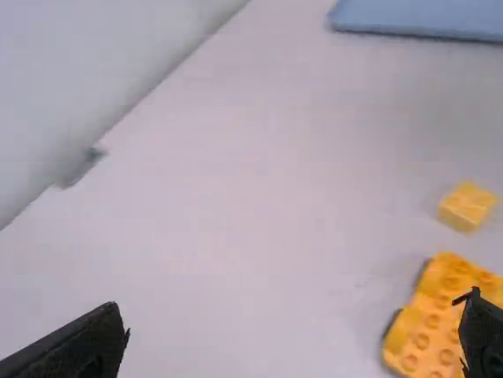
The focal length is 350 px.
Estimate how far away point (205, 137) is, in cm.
42.1
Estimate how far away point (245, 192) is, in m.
0.35
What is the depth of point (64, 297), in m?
0.31
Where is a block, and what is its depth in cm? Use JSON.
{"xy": [465, 207], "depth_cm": 28.1}
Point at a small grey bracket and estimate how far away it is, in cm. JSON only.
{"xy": [91, 156], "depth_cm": 43.6}
